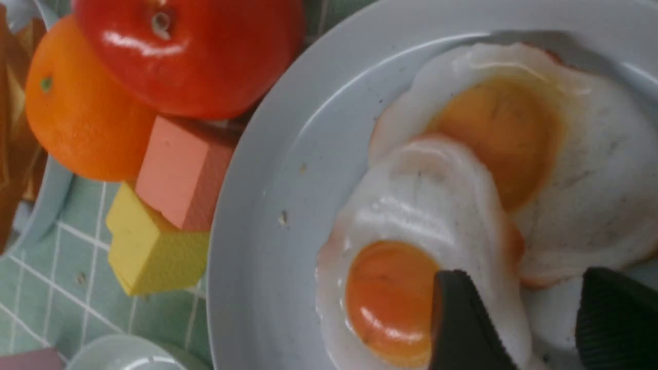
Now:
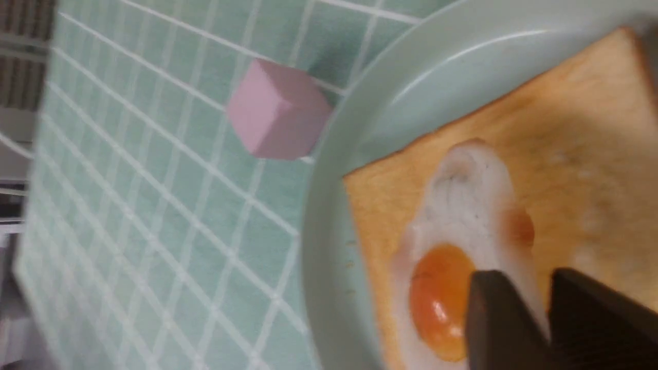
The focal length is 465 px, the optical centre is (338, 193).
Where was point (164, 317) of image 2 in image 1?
out of view
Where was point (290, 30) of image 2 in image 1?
[44, 304]
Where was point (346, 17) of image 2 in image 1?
[75, 303]
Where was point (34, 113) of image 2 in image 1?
out of view
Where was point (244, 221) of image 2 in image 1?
out of view
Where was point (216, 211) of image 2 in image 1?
out of view
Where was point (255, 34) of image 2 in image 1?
[25, 301]
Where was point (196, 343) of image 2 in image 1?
out of view
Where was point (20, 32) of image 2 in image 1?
out of view
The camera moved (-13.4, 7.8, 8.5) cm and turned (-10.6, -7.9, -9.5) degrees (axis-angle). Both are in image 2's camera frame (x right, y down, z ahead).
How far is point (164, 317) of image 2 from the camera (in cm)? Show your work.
Match in image 1: out of view, so can't triangulate
Depth by eye ≈ 36.3 cm
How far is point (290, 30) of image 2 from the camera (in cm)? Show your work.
Match in image 1: (44, 304)
Lens distortion: small
Without the rotation = (44, 304) rotated by (10.6, 7.9, 9.5) degrees = (125, 171)
Parallax in x = 125 - 290 = -165 px
Pixels from centre = 125 - 338 = -213 px
Depth = (focal length · move right - pixels from centre · move ahead) / parallax = (465 · (-13.4) - (-213) · 8.5) / (-165) = (-6231 - (-1810.5)) / (-165) = -4420.5 / (-165) = 26.8 cm
